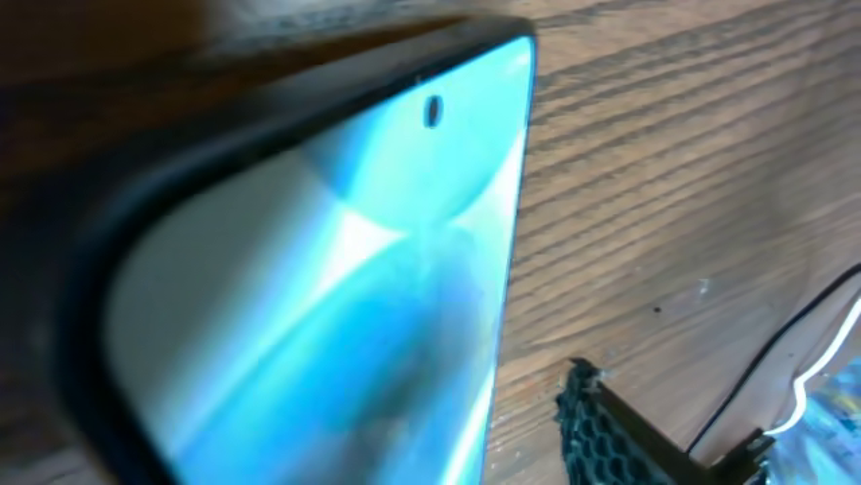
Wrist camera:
The camera is separated from the phone at x=276, y=247 by 6.0 cm.
The lateral and vertical move bringing the gripper in line with the phone at x=276, y=247 is 2.0 cm left and 4.5 cm up.
